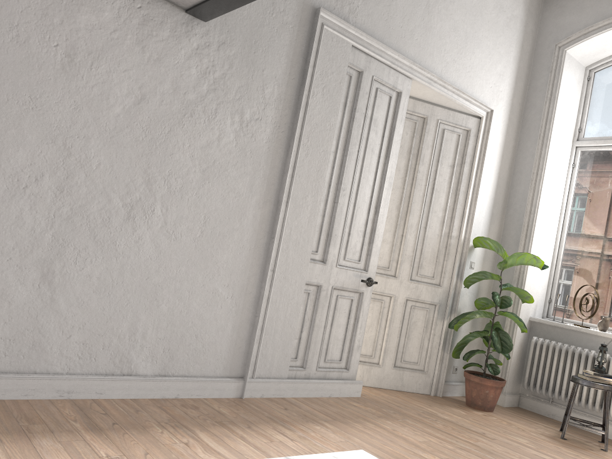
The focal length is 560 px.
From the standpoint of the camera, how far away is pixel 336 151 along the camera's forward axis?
176 inches

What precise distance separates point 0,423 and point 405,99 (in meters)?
3.86

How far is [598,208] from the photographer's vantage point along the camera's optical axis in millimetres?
5776

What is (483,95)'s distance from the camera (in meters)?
5.59

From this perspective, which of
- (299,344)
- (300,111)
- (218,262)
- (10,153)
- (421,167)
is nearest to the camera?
(10,153)

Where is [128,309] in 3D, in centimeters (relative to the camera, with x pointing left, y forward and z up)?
(110, 344, -50)

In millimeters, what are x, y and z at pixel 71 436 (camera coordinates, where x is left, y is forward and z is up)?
(1141, 2681, -1005)

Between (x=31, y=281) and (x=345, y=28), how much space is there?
2902mm

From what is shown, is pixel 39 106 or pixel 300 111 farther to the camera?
pixel 300 111

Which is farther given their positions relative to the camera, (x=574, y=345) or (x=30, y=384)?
(x=574, y=345)

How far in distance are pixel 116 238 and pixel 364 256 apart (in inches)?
85.6

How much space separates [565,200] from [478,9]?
7.32 feet

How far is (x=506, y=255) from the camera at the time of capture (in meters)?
5.40

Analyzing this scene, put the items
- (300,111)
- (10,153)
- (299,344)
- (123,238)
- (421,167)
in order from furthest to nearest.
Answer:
(421,167) > (299,344) > (300,111) > (123,238) > (10,153)

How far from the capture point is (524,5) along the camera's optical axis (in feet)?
19.5

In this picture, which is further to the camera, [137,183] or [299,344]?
[299,344]

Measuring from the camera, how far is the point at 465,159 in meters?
5.56

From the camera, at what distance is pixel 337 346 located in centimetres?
465

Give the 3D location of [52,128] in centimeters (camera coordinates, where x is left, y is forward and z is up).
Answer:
(141, 308, 56)

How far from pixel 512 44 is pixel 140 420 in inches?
201

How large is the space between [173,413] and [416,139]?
3.45 metres

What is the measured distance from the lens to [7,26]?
2.91 m

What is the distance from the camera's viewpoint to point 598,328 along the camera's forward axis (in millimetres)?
5357
